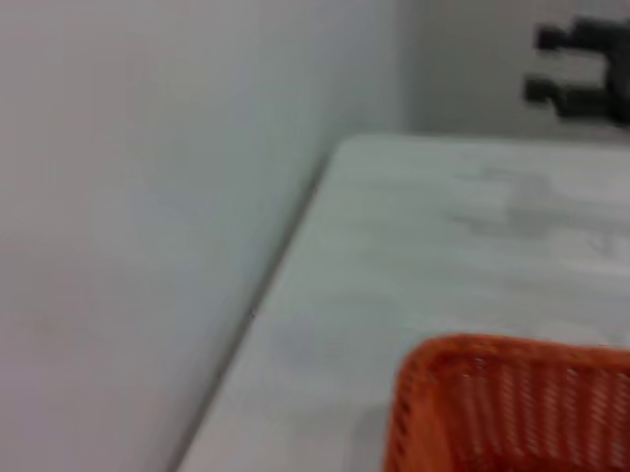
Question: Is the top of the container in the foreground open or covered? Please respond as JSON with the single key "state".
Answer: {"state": "open"}

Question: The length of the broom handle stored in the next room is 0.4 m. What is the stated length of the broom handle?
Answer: 0.4 m

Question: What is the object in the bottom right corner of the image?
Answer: It is an orange-red plastic basket with perforated sides.

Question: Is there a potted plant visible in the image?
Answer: No, there is not.

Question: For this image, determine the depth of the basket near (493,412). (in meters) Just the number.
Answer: 0.344

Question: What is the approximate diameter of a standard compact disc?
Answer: A standard compact disc is approximately 12 centimetres in diameter.

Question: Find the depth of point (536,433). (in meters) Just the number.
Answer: 0.348

